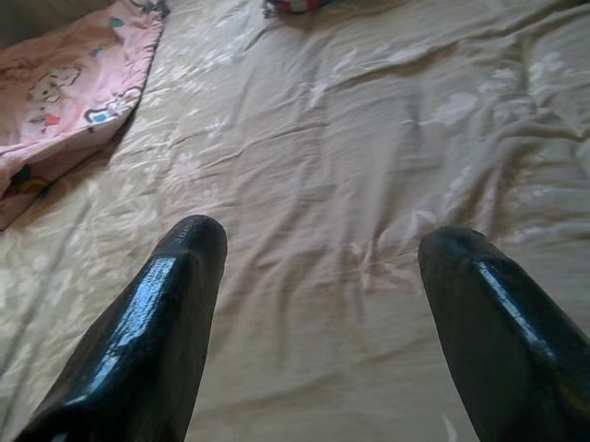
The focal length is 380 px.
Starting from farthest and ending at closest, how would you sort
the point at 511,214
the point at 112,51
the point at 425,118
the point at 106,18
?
the point at 106,18 > the point at 112,51 > the point at 425,118 > the point at 511,214

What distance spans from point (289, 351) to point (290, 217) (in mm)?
176

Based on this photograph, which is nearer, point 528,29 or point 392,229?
point 392,229

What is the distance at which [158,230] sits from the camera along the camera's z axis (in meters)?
0.569

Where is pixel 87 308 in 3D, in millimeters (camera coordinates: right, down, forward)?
(-306, 128, 524)

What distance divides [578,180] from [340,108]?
33.5cm

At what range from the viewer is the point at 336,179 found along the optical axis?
50.1 centimetres

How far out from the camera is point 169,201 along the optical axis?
23.64 inches

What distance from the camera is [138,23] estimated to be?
3.361 feet

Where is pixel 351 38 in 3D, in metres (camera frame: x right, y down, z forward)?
(0.099, -0.341, 0.675)

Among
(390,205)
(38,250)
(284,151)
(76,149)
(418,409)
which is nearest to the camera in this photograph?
(418,409)

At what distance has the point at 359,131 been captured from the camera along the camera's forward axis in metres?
0.540

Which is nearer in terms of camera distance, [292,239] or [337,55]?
[292,239]

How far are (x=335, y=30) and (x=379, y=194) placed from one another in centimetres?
42.0

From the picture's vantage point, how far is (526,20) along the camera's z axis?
21.08 inches

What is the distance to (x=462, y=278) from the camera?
0.079 m

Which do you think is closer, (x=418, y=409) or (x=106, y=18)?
(x=418, y=409)

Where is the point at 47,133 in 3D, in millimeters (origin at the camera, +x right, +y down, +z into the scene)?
(-587, -204, 843)

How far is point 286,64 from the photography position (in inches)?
27.71

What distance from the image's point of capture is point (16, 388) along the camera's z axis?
18.92 inches

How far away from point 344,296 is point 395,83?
0.359 m

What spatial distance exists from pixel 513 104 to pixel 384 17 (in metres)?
0.330

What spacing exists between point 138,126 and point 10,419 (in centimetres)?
54.8
